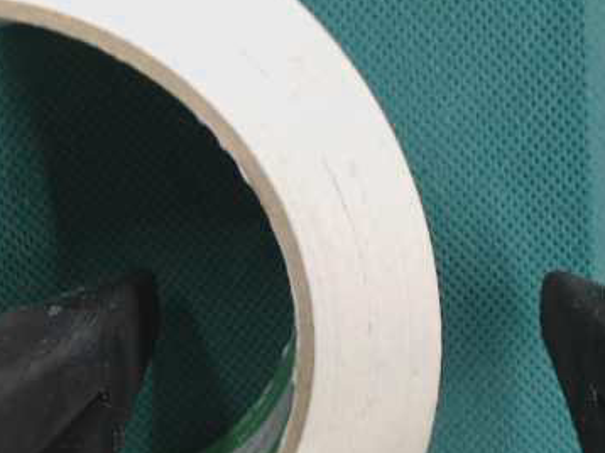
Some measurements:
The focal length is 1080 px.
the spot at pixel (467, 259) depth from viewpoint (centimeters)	17
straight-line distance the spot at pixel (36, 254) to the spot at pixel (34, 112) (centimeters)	2
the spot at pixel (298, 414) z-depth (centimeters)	12
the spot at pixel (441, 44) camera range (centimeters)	16
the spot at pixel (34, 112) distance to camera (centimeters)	16
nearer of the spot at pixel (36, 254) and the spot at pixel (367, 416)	spot at pixel (367, 416)
